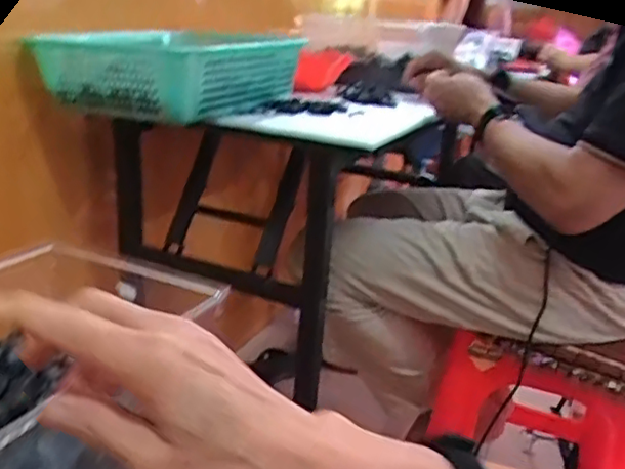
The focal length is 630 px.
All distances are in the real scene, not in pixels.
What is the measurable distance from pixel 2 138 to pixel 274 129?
1.377ft

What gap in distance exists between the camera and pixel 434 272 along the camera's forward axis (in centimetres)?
95.0

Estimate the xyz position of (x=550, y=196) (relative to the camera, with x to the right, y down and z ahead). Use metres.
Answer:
(0.293, -0.047, 0.777)

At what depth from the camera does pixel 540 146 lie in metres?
0.857

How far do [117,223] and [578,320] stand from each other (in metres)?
0.773

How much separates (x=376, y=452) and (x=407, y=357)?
2.632ft

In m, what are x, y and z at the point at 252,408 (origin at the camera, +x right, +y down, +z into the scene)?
(-0.024, 0.069, 0.252)

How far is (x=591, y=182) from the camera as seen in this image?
0.707m

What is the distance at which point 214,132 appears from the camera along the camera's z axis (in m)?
1.042

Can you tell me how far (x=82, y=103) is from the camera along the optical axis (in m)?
0.870

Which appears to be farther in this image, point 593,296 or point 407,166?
point 407,166

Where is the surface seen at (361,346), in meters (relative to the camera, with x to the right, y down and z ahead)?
(0.083, 0.190, 1.071)

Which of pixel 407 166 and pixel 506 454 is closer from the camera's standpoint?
pixel 506 454

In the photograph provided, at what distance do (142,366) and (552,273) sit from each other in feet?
2.467

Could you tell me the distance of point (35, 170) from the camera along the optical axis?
0.969 metres

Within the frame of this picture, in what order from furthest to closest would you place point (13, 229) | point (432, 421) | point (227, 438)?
point (432, 421)
point (13, 229)
point (227, 438)

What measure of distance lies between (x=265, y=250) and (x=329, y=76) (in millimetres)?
493

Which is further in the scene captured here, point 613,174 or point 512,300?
point 512,300

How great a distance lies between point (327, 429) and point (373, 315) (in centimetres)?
76.0

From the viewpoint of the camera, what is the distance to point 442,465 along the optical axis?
27.3cm

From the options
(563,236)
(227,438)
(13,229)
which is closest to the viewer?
(227,438)

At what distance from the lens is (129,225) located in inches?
42.47

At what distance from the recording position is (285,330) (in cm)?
163.6
